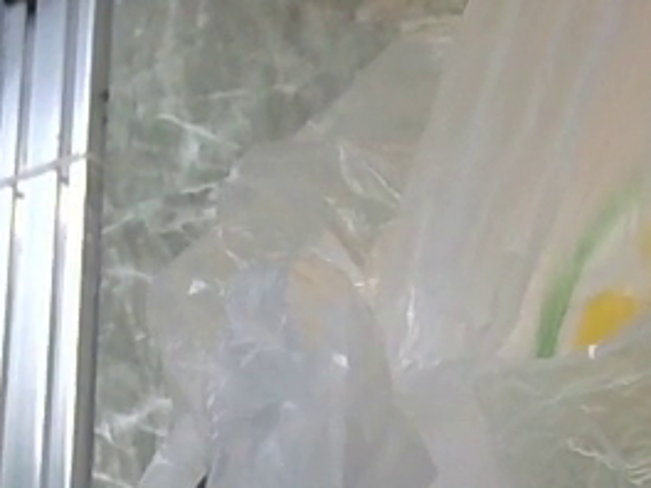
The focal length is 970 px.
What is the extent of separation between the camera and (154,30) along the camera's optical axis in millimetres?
458

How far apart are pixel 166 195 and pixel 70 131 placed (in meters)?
0.074

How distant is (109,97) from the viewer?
46.6 cm

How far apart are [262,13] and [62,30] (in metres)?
0.121

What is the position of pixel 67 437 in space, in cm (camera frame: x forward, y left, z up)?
(40.8, 11.1, -8.3)

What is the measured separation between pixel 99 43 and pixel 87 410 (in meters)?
0.181

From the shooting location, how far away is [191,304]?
1.281 ft

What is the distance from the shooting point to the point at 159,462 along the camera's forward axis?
14.84 inches

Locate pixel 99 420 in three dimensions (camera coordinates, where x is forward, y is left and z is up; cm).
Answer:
(40.3, 9.6, -7.5)

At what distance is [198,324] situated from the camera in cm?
38.4

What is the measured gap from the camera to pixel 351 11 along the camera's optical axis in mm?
403

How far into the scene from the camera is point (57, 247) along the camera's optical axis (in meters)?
0.446

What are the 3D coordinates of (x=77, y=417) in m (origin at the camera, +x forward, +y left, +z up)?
(0.409, 0.107, -0.075)

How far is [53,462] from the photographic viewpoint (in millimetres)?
408

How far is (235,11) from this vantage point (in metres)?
0.436
